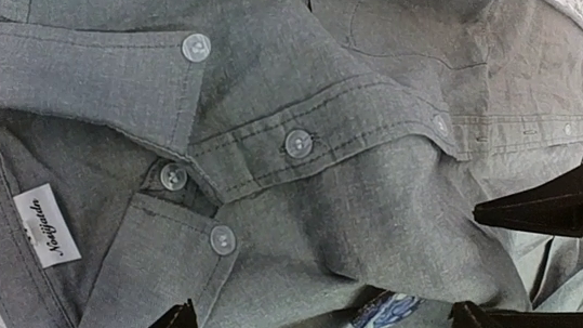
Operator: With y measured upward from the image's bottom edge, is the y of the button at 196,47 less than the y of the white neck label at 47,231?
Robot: no
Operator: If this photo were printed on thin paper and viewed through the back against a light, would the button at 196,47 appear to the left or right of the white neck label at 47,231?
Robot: left
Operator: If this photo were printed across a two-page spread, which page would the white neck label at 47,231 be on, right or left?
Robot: left
